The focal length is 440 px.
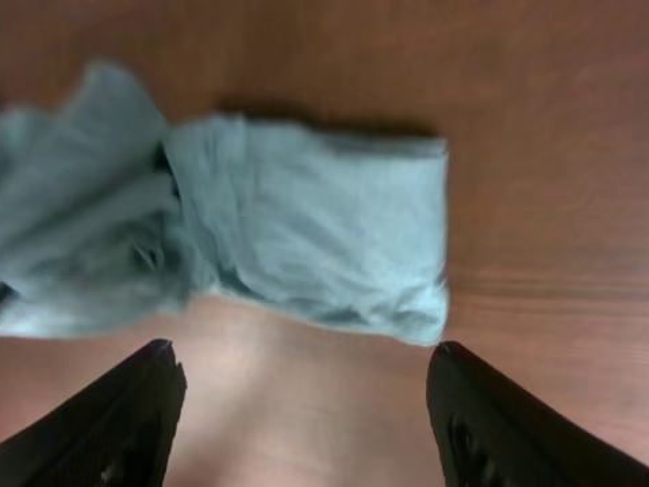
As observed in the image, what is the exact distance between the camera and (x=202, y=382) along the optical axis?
46.8 cm

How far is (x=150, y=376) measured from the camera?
8.7 cm

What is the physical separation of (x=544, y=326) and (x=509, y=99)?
0.464ft

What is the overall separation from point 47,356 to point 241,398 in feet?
1.254

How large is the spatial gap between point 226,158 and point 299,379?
8.14 inches

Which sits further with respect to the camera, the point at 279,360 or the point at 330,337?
the point at 279,360

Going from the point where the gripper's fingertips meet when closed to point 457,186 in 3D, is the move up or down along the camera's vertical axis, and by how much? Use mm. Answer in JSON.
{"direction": "up", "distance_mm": 71}

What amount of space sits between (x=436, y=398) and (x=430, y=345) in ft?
0.766

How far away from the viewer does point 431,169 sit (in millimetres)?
261

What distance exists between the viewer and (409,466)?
0.364 m

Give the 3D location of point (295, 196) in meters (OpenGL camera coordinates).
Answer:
(-0.020, 0.032, -0.301)

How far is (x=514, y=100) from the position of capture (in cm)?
25.6

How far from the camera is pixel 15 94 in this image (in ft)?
1.628

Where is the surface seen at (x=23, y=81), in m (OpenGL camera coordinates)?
(-0.346, 0.186, -0.483)

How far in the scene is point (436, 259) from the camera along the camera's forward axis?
281 mm

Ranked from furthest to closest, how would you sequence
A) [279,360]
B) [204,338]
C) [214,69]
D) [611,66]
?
[204,338] → [279,360] → [214,69] → [611,66]

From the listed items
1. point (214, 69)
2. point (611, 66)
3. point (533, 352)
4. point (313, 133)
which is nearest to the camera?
point (611, 66)

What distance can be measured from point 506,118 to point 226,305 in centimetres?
28.6

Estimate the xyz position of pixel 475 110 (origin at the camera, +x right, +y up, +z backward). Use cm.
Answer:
(9.0, 8.0, -26.7)

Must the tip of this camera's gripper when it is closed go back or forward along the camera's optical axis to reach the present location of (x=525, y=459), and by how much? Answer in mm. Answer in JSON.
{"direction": "back", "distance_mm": 25}

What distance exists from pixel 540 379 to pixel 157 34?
39.9cm

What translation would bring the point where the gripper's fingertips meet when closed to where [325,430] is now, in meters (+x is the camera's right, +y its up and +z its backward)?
(0.005, -0.135, -0.303)

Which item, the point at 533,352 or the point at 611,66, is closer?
the point at 611,66

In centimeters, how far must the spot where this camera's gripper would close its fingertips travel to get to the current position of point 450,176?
22.2

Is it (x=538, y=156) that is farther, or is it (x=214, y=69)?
(x=214, y=69)

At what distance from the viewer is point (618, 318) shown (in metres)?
0.261

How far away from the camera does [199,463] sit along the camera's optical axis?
1.680ft
